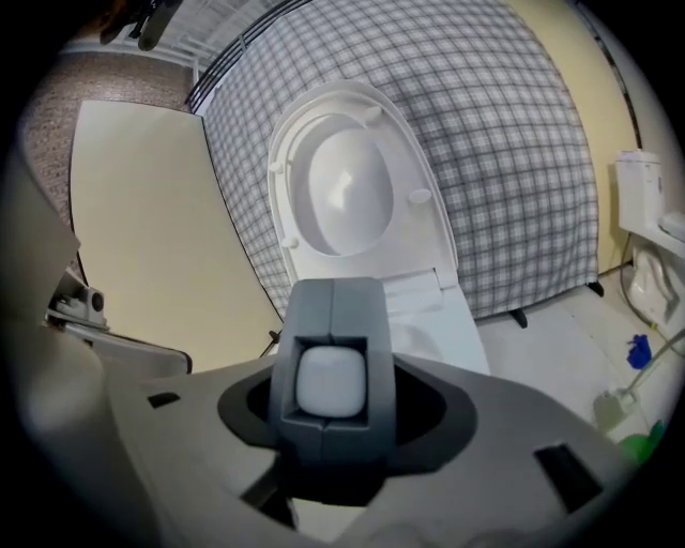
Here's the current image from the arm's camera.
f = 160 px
Seen from the camera, the point at (262, 340) lies at a depth of 95.2 cm.
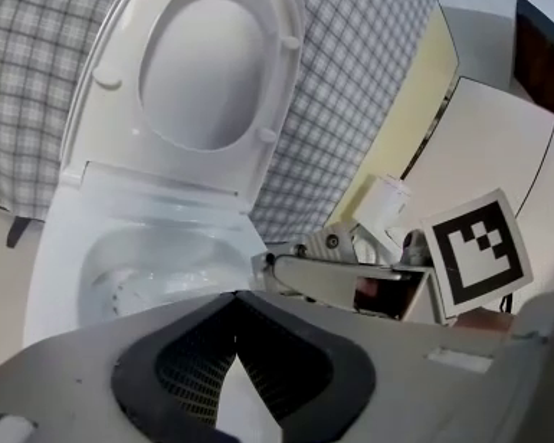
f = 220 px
Seen from the camera, the point at (320, 25) lies at a depth of 55.4 cm.
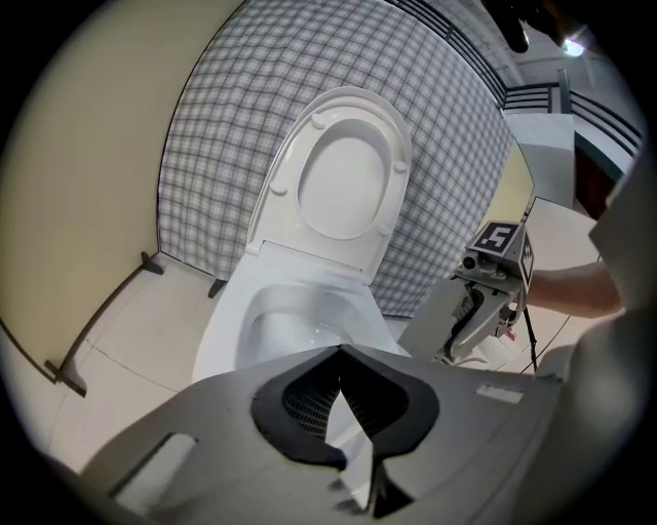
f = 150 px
Seen from the camera, the point at (345, 197) lies at a depth of 42.2 cm.
